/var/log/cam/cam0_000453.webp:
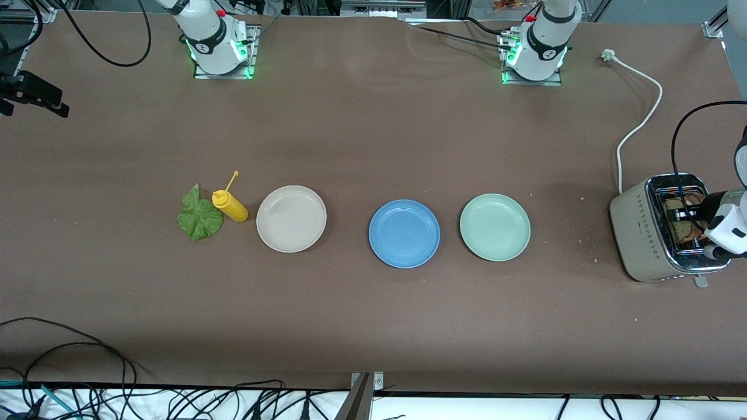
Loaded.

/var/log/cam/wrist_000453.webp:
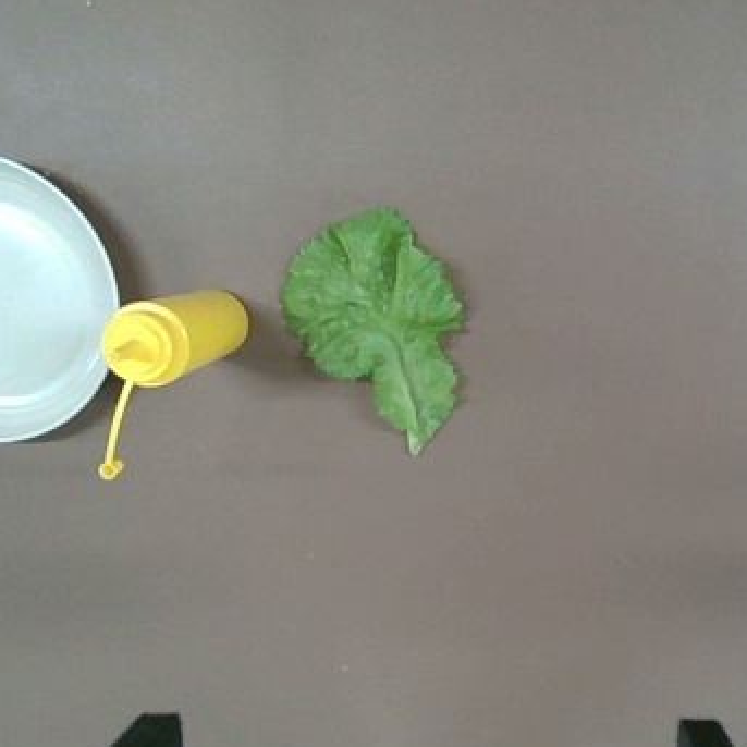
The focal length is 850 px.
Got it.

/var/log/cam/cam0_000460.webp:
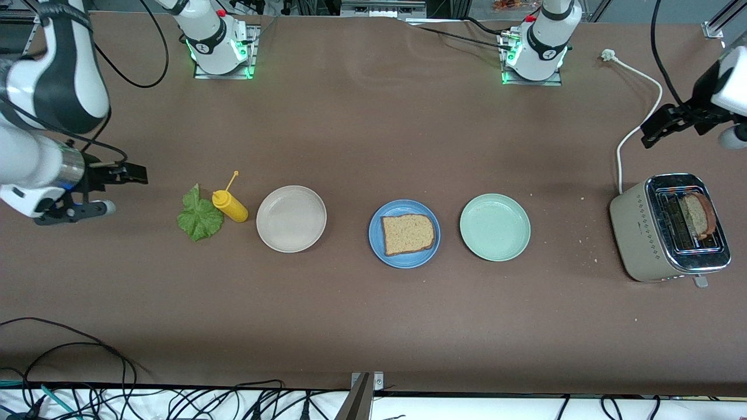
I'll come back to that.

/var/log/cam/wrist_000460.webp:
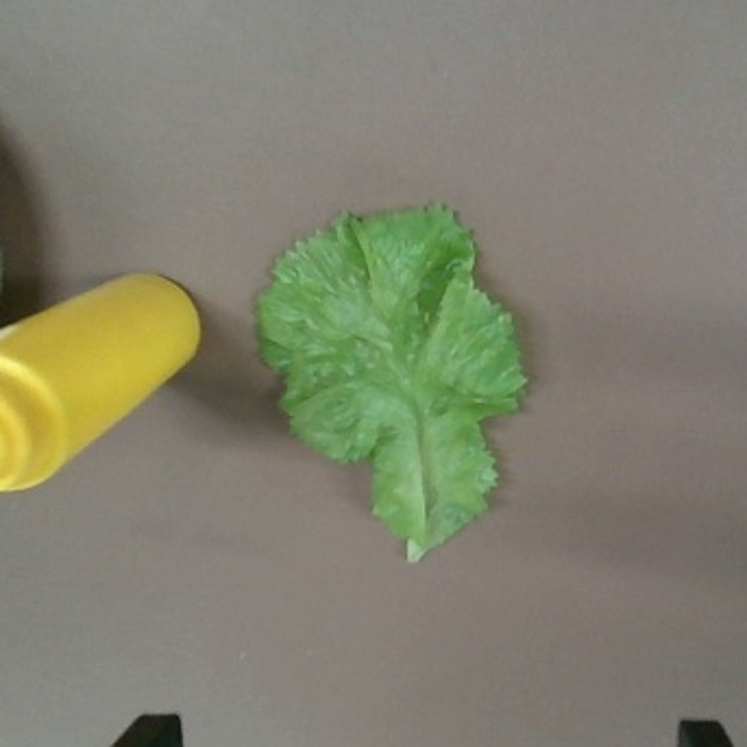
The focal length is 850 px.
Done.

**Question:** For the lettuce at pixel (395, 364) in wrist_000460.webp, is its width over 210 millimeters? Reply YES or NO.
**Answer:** NO.

